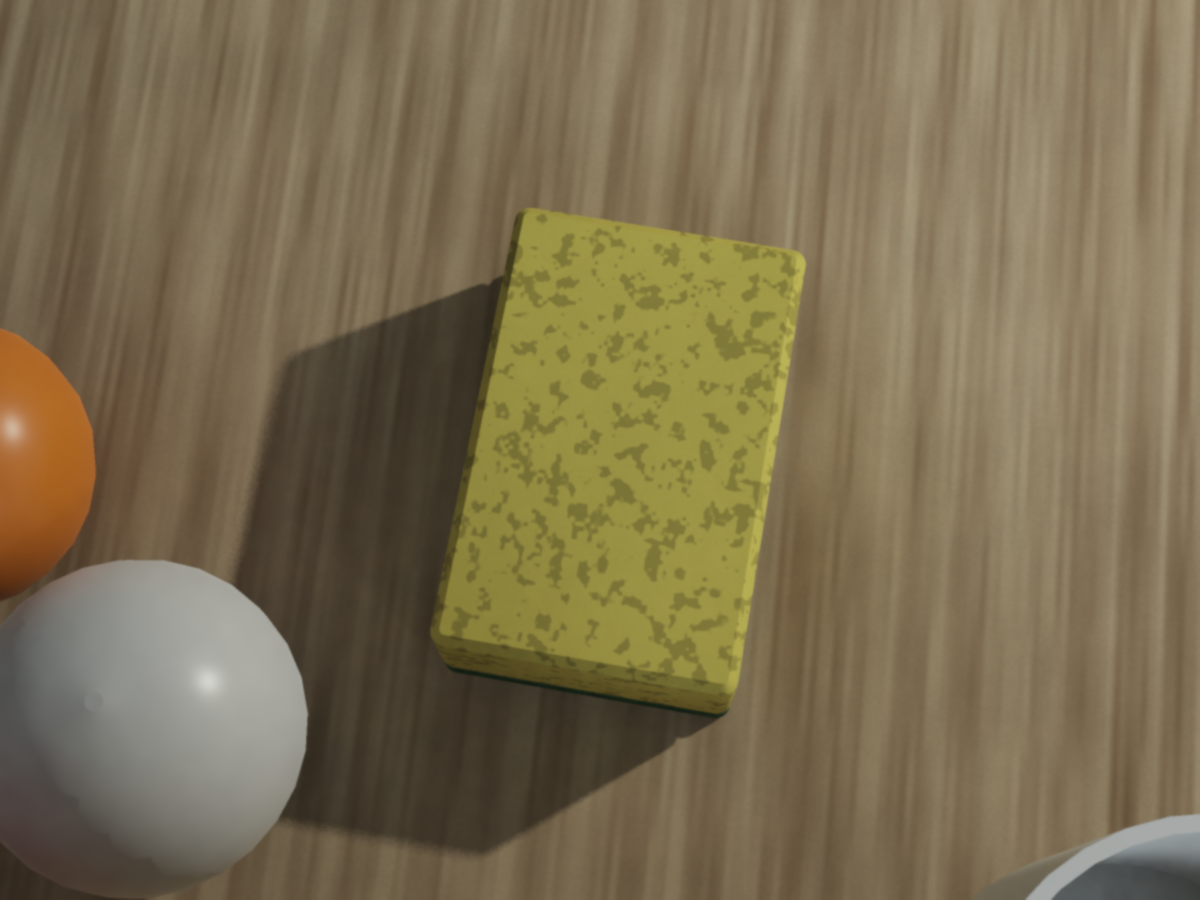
[request] Could you estimate how far the ball at (143, 728) is from the camera? Roughly is fine.
[reply] Approximately 359 mm.
[request] Estimate the camera's range to the sponge at (620, 463). Roughly is fine.
[reply] It's about 403 mm away.
[request] How far is it from the ball at (143, 728) over to the sponge at (620, 463)? Roughly is fine.
[reply] They're about 109 mm apart.
[request] Tell me if the spot at pixel (448, 634) is beyond 500 mm from the camera.
[reply] No.
[request] How far is the spot at pixel (33, 506) from me, looking through this camera? Roughly is fine.
[reply] Around 394 mm.
[request] is the camera less than 200 mm away from the spot at pixel (314, 753)
[reply] No.
[request] Depth estimate for the spot at pixel (60, 199), please. Roughly is fine.
[reply] 459 mm or so.
[request] camera to the spot at pixel (127, 443) distance pls
Roughly is fine.
[reply] It's roughly 442 mm from the lens.
